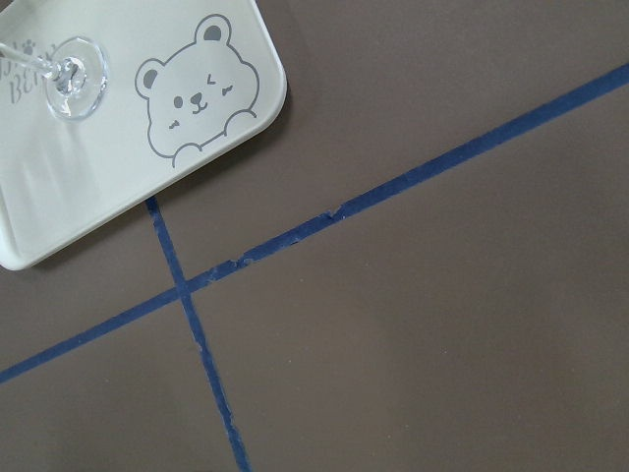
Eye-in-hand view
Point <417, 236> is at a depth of 284 millimeters.
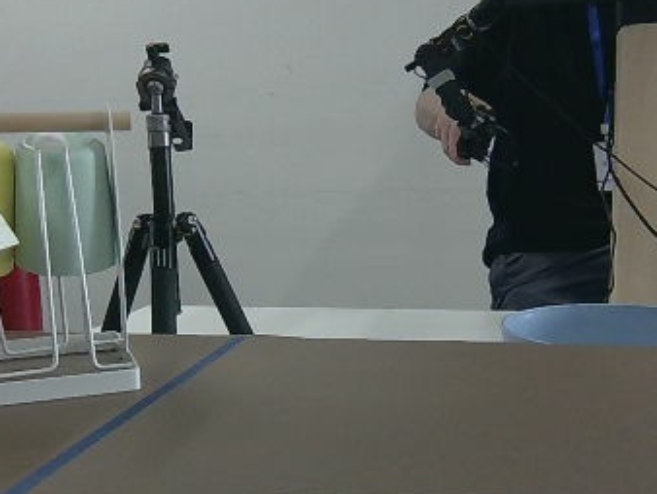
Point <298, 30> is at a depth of 2574 millimeters.
